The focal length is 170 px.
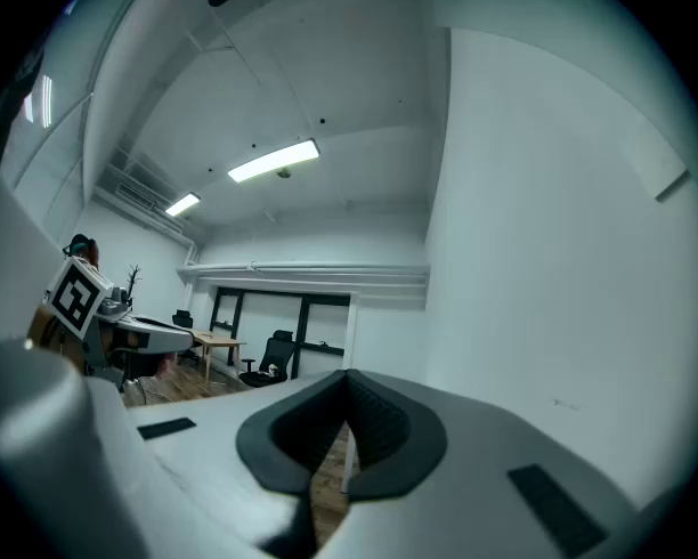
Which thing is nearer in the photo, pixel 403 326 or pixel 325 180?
pixel 403 326

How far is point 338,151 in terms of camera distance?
6.296 feet

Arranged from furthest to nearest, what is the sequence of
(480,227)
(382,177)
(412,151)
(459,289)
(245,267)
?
(245,267) > (382,177) > (412,151) > (459,289) > (480,227)

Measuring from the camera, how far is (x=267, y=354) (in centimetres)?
246.9

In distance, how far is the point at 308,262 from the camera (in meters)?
2.272

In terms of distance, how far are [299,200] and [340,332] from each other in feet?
8.045

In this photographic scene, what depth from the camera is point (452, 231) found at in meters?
1.070

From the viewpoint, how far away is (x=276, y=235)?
320.2 centimetres

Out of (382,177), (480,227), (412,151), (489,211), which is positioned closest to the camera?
(489,211)

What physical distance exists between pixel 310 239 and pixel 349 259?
84.6cm

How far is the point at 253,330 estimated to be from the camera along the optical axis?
3219mm

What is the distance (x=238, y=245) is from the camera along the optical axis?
3.474 meters

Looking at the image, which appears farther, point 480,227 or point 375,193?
point 375,193

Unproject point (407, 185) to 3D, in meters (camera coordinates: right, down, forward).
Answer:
(0.891, -1.433, 2.384)

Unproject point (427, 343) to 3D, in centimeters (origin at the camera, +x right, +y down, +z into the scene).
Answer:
(88.3, 72.1, 178.2)

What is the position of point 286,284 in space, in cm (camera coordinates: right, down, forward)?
(-109.8, 8.8, 294.5)

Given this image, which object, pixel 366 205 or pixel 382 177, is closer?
pixel 382 177

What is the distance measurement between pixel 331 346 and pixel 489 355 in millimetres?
2525

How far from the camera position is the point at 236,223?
3.688 metres

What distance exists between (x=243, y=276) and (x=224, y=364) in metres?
2.025

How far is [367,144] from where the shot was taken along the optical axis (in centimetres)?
175.1

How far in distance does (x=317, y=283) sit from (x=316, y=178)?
5.476 feet

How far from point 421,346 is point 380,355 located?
1.852ft
